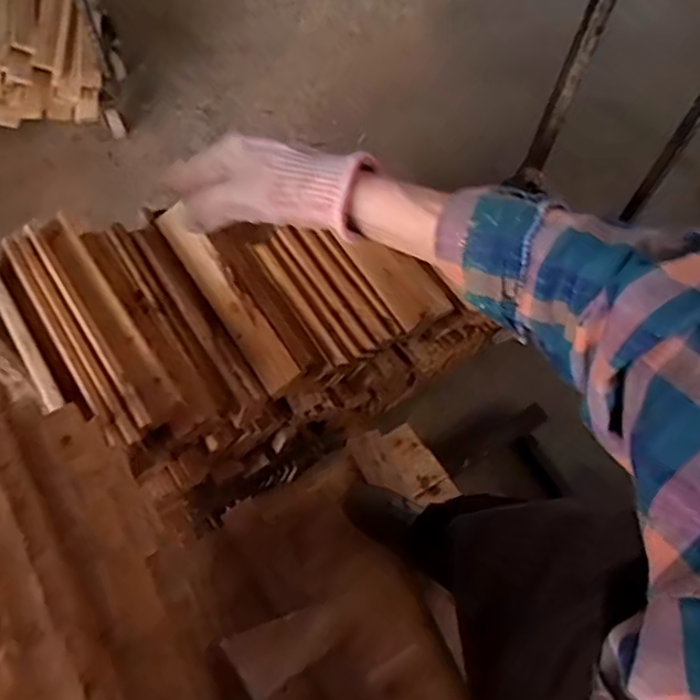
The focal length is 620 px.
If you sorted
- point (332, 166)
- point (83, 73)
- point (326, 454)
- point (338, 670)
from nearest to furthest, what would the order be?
point (332, 166) < point (338, 670) < point (326, 454) < point (83, 73)

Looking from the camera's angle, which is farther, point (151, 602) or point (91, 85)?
point (91, 85)

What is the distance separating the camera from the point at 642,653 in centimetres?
22.3

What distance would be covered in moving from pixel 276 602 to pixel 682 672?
1.057m

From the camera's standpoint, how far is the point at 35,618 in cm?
31.8

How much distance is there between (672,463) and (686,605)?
0.060m

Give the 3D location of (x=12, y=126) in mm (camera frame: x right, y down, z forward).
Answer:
(-1158, -767, 2141)

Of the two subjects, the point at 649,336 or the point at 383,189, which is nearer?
the point at 649,336

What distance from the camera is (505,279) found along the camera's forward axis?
384 millimetres

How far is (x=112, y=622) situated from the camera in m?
0.425

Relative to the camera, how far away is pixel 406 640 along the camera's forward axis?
1094mm

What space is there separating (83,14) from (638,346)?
2.306 m

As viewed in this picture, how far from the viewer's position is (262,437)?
53.13 inches

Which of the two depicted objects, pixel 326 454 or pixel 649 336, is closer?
pixel 649 336

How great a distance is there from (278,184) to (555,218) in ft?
0.586

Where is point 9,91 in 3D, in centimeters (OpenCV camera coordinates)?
(-116.1, -88.2, 212.6)

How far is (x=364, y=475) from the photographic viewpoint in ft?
4.278

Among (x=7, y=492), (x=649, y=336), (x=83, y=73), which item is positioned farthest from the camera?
(x=83, y=73)

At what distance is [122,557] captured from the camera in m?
0.502

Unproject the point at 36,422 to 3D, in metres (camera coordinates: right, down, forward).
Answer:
(-0.258, 0.060, 0.514)

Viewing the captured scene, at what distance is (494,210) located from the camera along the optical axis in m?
0.382

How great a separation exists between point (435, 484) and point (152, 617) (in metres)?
0.873

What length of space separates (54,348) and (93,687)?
33.68 inches
